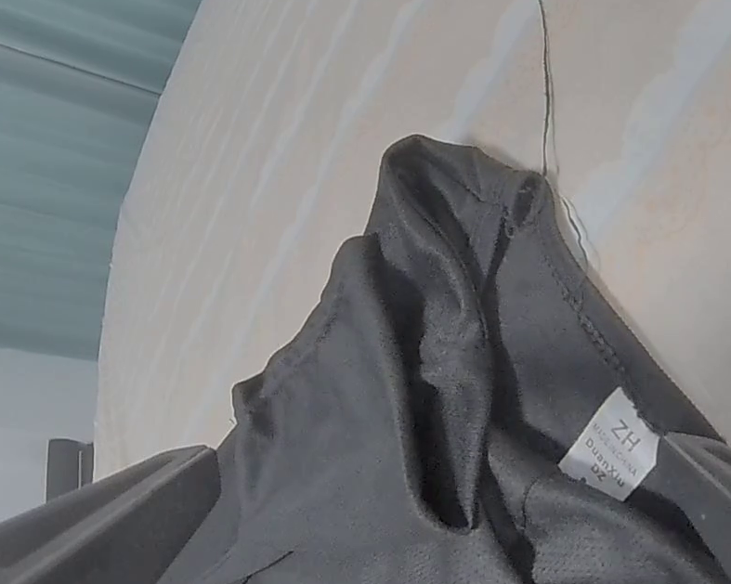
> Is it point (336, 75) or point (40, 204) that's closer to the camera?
point (336, 75)
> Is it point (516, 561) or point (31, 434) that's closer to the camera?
point (516, 561)
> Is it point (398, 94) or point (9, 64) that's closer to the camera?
point (398, 94)
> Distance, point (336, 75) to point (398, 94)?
78 millimeters
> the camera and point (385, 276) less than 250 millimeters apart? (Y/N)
Y
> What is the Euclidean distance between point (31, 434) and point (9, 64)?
1719 millimeters
